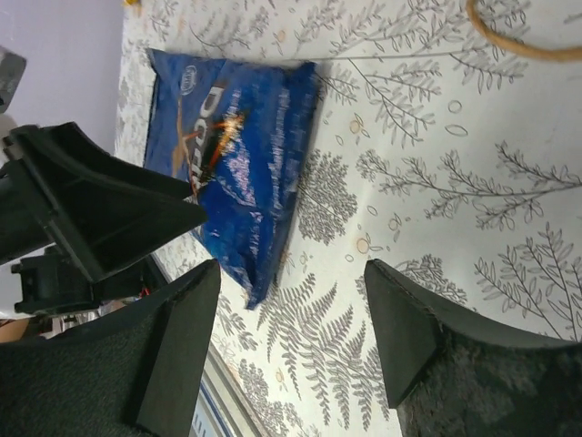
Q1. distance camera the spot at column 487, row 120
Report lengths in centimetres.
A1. Somewhere near 15.7 cm.

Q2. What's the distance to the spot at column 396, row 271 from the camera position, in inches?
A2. Estimated at 4.8 in.

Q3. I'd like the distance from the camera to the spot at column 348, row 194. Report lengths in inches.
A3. Depth: 8.8 in.

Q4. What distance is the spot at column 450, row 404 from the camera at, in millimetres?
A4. The camera is 69 mm from the spot at column 450, row 404.

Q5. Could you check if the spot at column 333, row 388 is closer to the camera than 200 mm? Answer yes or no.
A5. no

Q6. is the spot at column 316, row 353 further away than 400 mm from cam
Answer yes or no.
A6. no

